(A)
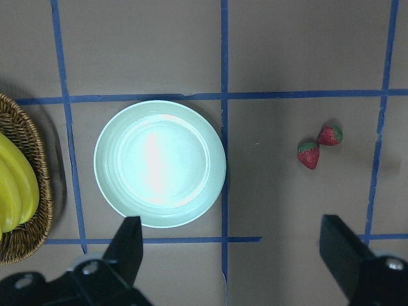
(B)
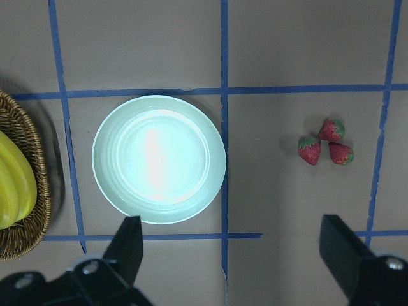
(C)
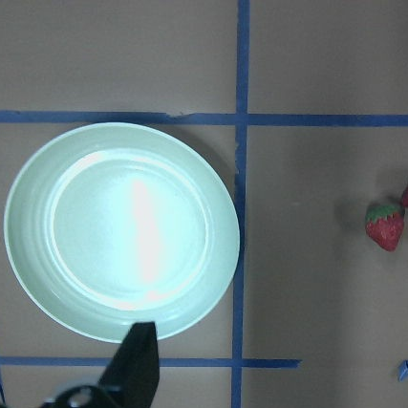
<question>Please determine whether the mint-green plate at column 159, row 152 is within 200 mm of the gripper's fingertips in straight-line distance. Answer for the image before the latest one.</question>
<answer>no</answer>
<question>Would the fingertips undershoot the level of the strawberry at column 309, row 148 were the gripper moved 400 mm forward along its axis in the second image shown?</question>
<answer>no</answer>
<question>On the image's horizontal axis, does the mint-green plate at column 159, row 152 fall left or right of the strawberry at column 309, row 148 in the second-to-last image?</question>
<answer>left</answer>
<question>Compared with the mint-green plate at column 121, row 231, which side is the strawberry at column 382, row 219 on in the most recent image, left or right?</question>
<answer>right</answer>
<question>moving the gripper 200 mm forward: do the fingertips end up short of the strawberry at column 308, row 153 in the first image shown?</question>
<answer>yes</answer>
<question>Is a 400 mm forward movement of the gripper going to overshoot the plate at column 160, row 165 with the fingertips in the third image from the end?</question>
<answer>yes</answer>
